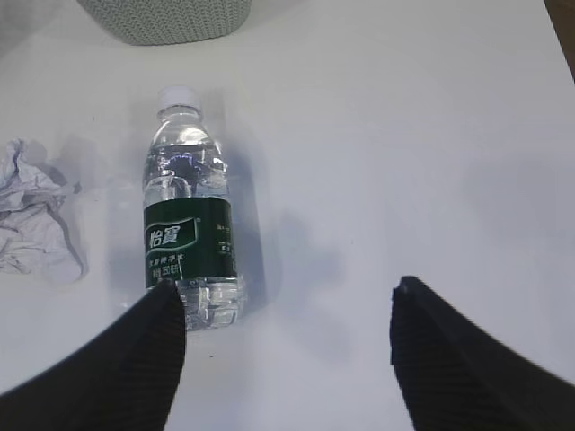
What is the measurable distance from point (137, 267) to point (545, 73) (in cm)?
36.7

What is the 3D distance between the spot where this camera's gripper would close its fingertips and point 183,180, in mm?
192

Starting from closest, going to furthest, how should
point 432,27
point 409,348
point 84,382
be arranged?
point 84,382 < point 409,348 < point 432,27

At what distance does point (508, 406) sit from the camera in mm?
64

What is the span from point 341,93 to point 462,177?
119 mm

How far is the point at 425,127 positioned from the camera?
14.19 inches

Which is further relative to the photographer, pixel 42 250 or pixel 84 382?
pixel 42 250

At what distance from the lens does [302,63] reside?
382mm

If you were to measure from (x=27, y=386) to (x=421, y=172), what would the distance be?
1.042 feet

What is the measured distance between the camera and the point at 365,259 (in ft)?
1.08

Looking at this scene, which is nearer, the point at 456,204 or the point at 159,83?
the point at 456,204

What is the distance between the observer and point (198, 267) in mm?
274

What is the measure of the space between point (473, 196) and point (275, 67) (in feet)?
0.64

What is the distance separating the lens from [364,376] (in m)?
0.31

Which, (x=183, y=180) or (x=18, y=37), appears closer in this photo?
(x=183, y=180)

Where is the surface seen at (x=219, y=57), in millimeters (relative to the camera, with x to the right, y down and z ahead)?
(-61, -122, 385)

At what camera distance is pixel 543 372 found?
74 millimetres

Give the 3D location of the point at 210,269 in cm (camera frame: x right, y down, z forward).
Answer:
(-5.0, 4.5, 27.8)

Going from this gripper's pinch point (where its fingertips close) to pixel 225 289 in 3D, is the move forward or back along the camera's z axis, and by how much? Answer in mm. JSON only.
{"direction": "forward", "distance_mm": 161}

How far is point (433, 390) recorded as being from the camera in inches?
3.56

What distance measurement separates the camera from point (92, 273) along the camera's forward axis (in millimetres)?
331

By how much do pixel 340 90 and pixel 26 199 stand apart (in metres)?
0.26

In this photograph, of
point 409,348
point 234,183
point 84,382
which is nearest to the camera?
point 84,382

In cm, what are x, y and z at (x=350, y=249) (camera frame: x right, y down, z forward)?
(4.6, 3.8, 33.2)

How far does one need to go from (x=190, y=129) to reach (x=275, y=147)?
7.2cm

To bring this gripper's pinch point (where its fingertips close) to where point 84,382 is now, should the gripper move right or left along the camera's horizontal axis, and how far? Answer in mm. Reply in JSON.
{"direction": "left", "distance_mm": 32}

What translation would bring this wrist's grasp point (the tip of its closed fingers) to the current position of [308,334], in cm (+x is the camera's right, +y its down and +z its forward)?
(1.5, 7.2, 19.4)
